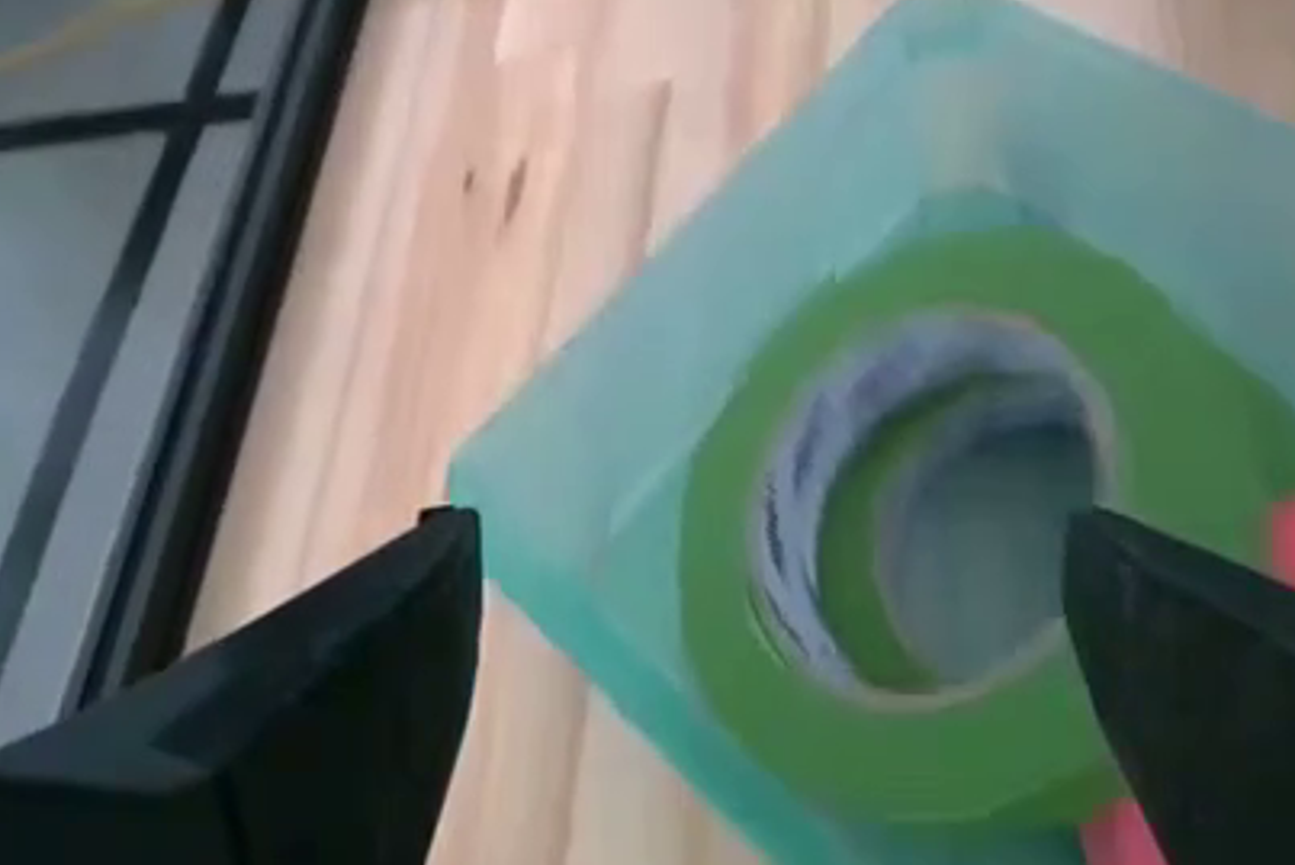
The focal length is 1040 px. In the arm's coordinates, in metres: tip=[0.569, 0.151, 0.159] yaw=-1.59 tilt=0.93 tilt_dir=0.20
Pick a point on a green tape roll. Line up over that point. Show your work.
Green tape roll: at (984, 754)
Spot straight below the gripper: (892, 743)
Gap right in the picture ≈ 0.015 m
Gap up in the picture ≈ -0.004 m
Picture right, in the arm's axes = (cos(yaw), sin(yaw)) = (cos(-1.59), sin(-1.59)) = (-0.019, -1.000)
Picture up, in the arm's axes = (-sin(yaw), cos(yaw)) = (1.000, -0.019)
Move = gap right * picture right + gap up * picture up = 0.015 * (-0.019, -1.000) + (-0.004) * (1.000, -0.019) = (-0.004, -0.015) m
New position = tip + move = (0.569, 0.151) + (-0.004, -0.015) = (0.565, 0.136) m
Distance to move = sqrt((-0.004)^2 + (-0.015)^2) = 0.016 m
Lined up already (within 0.02 m)? 0.016 < 0.02, so yes
